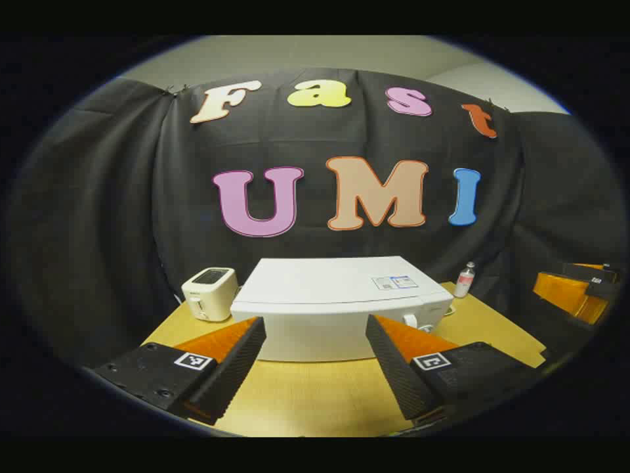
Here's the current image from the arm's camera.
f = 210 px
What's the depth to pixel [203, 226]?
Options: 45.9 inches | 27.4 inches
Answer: 27.4 inches
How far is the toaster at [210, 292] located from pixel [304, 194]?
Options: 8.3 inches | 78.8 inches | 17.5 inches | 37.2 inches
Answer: 17.5 inches
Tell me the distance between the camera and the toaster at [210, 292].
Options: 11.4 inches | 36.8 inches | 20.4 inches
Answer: 20.4 inches
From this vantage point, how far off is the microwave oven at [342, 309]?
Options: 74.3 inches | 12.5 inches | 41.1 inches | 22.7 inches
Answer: 12.5 inches
